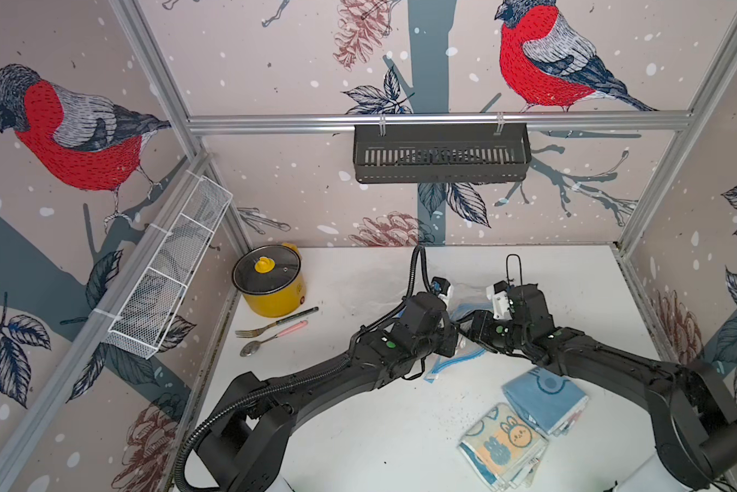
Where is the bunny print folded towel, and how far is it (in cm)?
(497, 431), 85.0 cm
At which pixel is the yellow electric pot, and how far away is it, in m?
(270, 279), 1.000 m
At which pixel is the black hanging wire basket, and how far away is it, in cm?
(381, 156), 94.8 cm
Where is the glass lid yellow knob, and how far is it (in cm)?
(268, 268), 100.4 cm
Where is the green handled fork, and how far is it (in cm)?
(241, 334), 102.9 cm
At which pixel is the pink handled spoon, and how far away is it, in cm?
(252, 346), 101.5 cm
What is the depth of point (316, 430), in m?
0.869
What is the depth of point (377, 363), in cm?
59.1
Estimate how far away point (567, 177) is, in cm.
109.9
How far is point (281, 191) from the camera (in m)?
1.115
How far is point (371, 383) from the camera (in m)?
0.585
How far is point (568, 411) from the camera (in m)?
0.875
